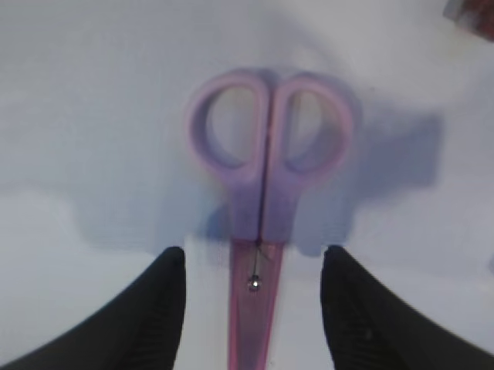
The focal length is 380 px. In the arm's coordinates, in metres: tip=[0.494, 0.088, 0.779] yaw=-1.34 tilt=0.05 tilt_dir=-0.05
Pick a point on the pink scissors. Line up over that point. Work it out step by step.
Pink scissors: at (265, 188)
Spot straight below the gripper: (253, 256)
Error right in the image ~ 0.004 m
Error up in the image ~ 0.024 m
Image right, in the arm's axes = (cos(yaw), sin(yaw)) = (cos(-1.34), sin(-1.34)) = (0.229, -0.973)
Image up, in the arm's axes = (-sin(yaw), cos(yaw)) = (0.973, 0.229)
Move = error right * image right + error up * image up = 0.004 * (0.229, -0.973) + 0.024 * (0.973, 0.229) = (0.024, 0.002) m
New position = tip + move = (0.494, 0.088) + (0.024, 0.002) = (0.518, 0.090) m
Distance to move = sqrt(0.024**2 + 0.002**2) = 0.024 m
Lined up before moving (within 0.02 m)? 0.024 >= 0.02, so no
